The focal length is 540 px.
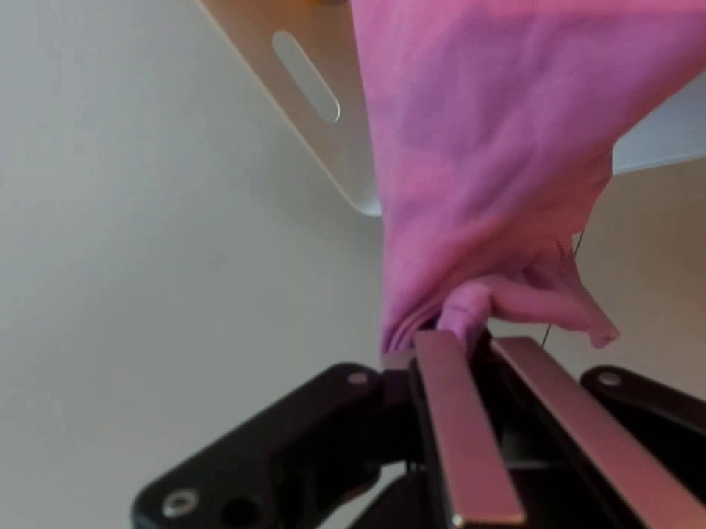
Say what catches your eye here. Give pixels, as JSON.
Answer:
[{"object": "shirt", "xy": [498, 146]}]

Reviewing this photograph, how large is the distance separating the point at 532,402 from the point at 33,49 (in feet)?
2.427

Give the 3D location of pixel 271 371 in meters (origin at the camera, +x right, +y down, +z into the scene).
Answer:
(-0.103, 0.134, 0.673)

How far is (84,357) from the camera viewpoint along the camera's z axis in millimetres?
622

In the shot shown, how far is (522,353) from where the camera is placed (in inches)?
5.23

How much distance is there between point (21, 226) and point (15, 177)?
58 mm

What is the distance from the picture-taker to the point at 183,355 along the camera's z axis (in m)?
0.650

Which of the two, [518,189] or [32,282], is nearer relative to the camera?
[518,189]

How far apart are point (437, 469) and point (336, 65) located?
527 mm

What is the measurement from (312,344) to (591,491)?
0.614 meters

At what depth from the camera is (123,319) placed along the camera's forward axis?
0.636m

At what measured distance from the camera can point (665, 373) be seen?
712 millimetres

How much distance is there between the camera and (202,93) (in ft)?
2.284

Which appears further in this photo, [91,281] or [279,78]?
[91,281]

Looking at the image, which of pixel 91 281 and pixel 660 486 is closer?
pixel 660 486

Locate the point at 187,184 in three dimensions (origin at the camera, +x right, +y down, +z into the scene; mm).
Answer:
(-207, -101, 675)

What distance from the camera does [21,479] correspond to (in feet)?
1.975

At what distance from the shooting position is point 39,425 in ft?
1.995
